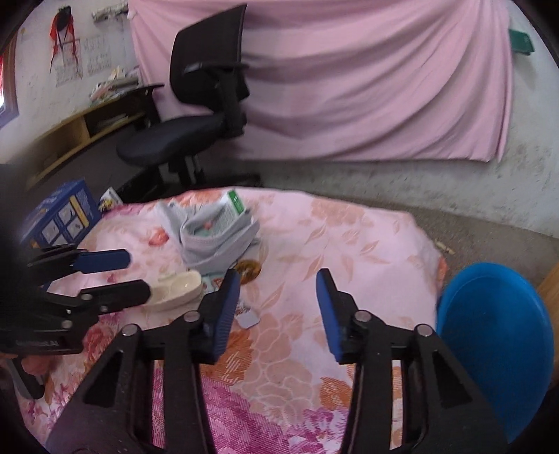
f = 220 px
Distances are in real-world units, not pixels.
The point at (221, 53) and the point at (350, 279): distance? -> about 33.7in
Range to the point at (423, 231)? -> about 33.5in
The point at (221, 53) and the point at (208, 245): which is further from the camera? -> the point at (221, 53)
